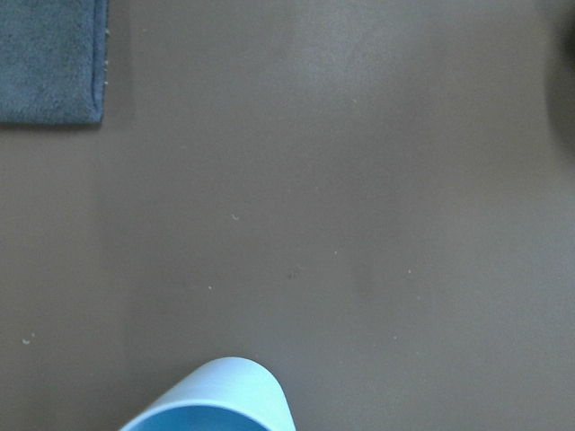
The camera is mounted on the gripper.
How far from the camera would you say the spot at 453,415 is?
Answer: 8.8 in
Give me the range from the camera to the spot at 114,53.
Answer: 9.2 in
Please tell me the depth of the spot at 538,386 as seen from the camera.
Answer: 8.8 in
